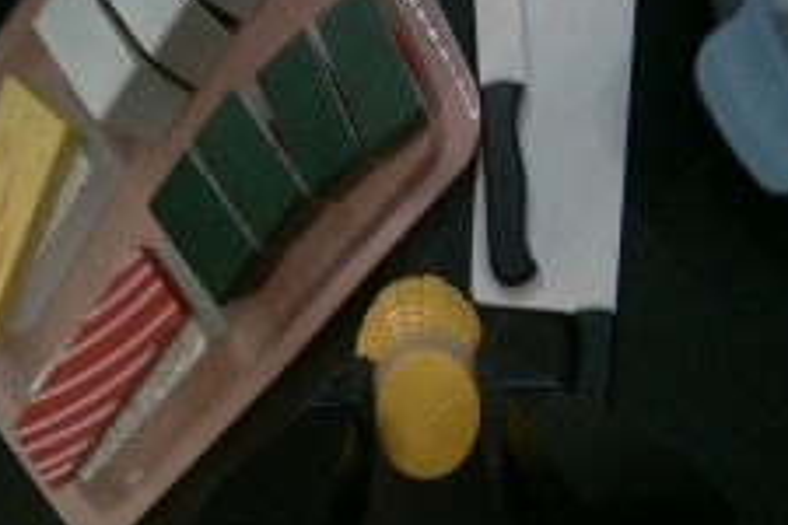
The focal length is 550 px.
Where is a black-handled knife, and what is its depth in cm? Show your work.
Location: (499, 47)
Endpoints: (480, 77), (522, 75)
Size in pixels = √((522 − 480)² + (77 − 75)²) = 42 px
Real size ≈ 1.6 cm
Depth = focal length × real size ÷ size in pixels = 550 × 1.6 ÷ 42 = 21.0 cm
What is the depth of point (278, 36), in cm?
22.2
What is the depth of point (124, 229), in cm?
23.1
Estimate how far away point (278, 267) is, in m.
0.225
